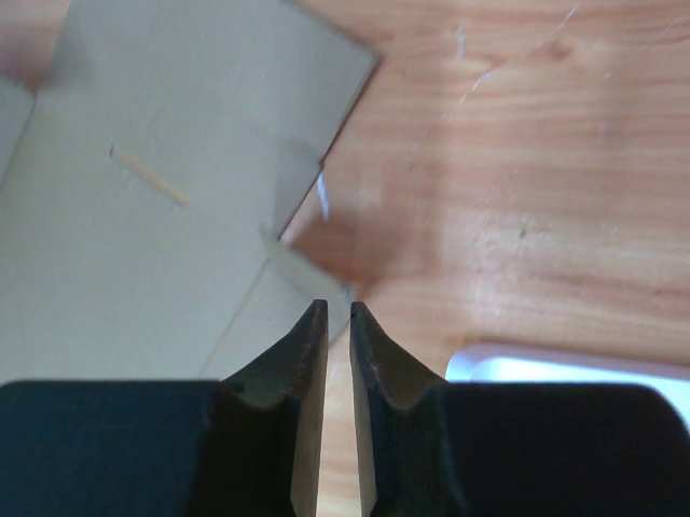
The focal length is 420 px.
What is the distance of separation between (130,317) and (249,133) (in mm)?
144

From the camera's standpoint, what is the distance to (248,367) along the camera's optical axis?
8.9cm

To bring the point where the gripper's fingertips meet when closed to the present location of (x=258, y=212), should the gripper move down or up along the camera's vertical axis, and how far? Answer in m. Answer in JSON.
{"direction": "up", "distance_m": 0.045}

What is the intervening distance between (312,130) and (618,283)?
17.8 cm

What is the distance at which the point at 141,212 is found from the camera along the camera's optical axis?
259mm

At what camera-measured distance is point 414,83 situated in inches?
8.42

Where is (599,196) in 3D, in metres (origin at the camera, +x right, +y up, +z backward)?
(0.127, 0.029, -0.205)

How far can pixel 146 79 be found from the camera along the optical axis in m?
0.243

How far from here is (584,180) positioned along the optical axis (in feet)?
0.674

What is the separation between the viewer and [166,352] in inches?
10.71

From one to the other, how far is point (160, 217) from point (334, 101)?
12.7 cm

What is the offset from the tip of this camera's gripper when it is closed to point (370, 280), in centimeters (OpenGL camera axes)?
(2.2, 0.6, -8.8)

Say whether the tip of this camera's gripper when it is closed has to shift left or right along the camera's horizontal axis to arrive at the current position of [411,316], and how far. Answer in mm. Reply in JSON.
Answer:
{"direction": "right", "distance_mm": 45}

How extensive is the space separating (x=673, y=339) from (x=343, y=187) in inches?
7.33

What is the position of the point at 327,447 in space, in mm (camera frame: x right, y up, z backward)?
(-9, -120, -262)

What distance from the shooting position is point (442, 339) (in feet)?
0.767

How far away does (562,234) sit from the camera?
8.34 inches

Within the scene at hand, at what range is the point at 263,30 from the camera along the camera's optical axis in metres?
0.225

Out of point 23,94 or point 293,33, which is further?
point 23,94

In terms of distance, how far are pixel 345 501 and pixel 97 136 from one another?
0.277m

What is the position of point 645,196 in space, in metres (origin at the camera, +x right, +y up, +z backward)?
(0.147, 0.029, -0.201)

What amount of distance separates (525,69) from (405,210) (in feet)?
0.293

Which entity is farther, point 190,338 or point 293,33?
point 190,338

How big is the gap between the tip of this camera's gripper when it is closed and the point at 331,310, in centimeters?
9.6

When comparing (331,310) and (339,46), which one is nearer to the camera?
(339,46)
